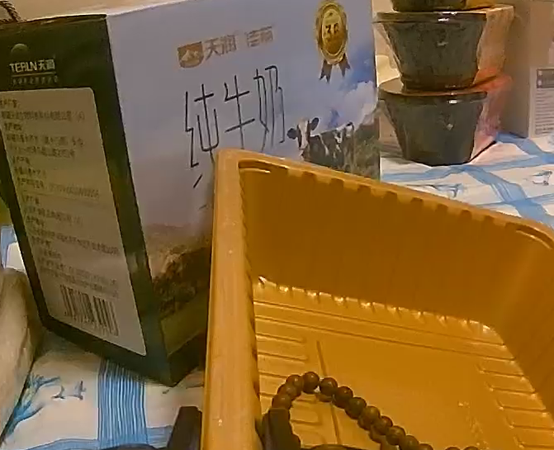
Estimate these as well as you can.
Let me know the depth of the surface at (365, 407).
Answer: 24.6 centimeters
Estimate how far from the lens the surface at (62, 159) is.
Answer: 30.4 centimeters
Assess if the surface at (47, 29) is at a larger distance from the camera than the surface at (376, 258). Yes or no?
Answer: no
